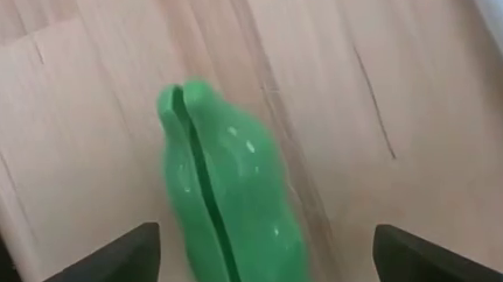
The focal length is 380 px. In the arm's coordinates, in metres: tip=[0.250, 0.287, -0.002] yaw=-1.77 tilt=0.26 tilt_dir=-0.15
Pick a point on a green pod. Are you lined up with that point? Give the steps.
Green pod: at (235, 270)
Spot straight below the gripper: (275, 237)
Error right in the picture ~ -0.011 m
Error up in the picture ~ -0.001 m
Picture right, in the arm's axes = (cos(yaw), sin(yaw)) = (cos(-1.77), sin(-1.77)) = (-0.198, -0.980)
Picture up, in the arm's axes = (-sin(yaw), cos(yaw)) = (0.980, -0.198)
Move = error right * picture right + error up * picture up = -0.011 * (-0.198, -0.980) + (-0.001) * (0.980, -0.198) = (0.001, 0.011) m
Goal = tip + move = (0.250, 0.287) + (0.001, 0.011) = (0.251, 0.298) m
Length of the move = sqrt(0.001**2 + 0.011**2) = 0.011 m
Lined up (within 0.02 m)? 0.011 < 0.02, so yes
